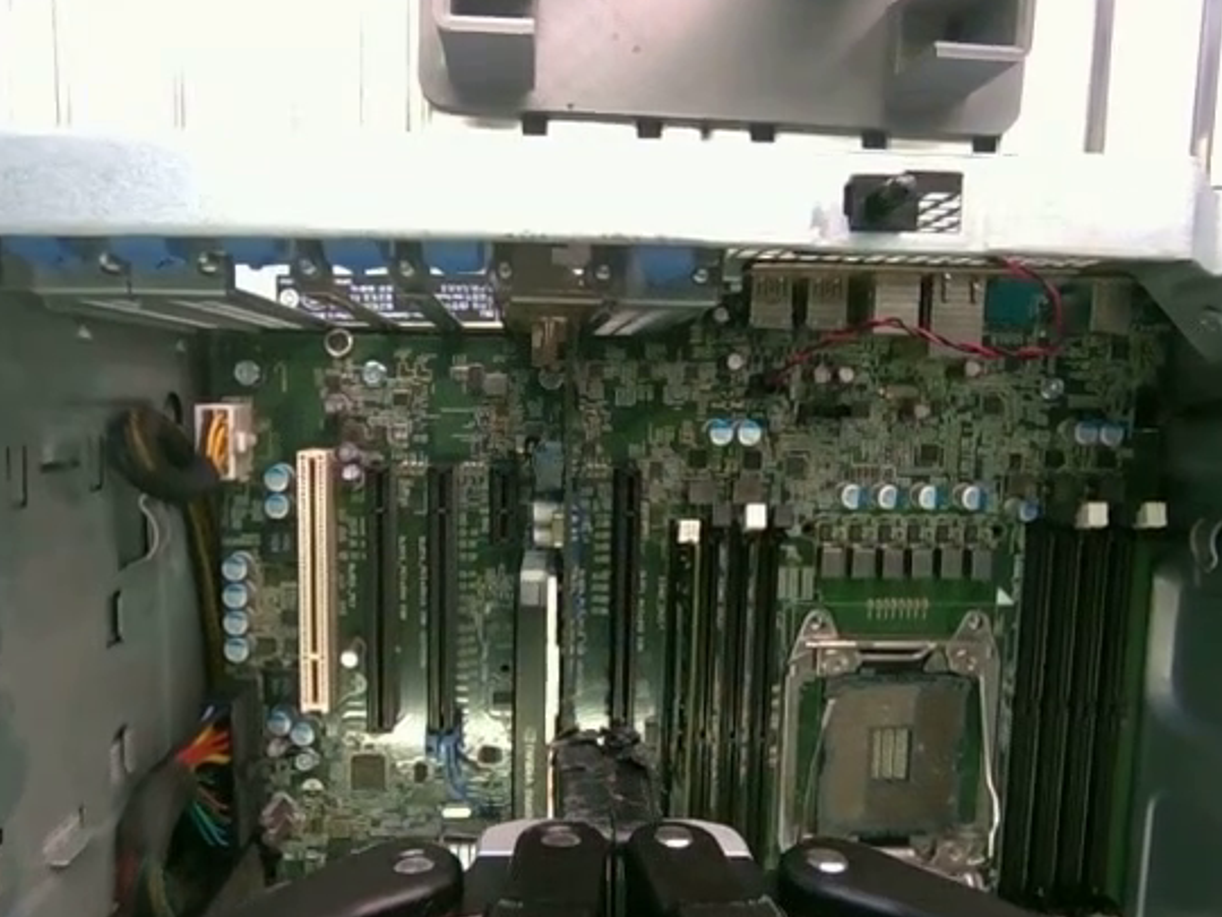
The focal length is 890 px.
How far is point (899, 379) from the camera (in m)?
0.30
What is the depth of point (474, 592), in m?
0.30
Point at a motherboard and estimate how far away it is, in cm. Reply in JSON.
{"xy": [723, 540], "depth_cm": 29.7}
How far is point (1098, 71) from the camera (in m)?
0.31
